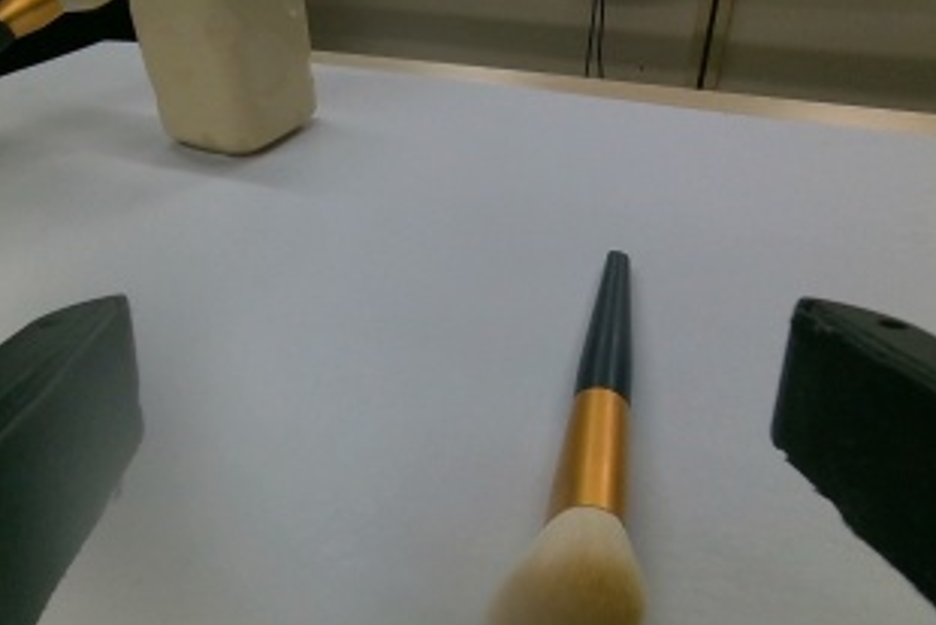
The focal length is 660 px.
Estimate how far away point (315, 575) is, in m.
0.17
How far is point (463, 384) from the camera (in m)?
0.22
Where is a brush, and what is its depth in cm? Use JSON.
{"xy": [572, 596], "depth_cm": 13.5}
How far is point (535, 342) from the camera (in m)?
0.24
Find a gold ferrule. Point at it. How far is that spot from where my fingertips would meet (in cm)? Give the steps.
Where the fingertips would meet: pixel (446, 312), depth ≈ 11.2 cm
Gold ferrule: pixel (590, 484), depth ≈ 16.4 cm
Forward = object depth − fingertip depth = 16.4 − 11.2 = 5.2 cm
Right of the fingertips ≈ 4.0 cm
Down from the fingertips ≈ 4.6 cm
Total distance = √(forward² + right² + down²) = √(5.2² + 4.0² + 4.6²) = 8.0 cm
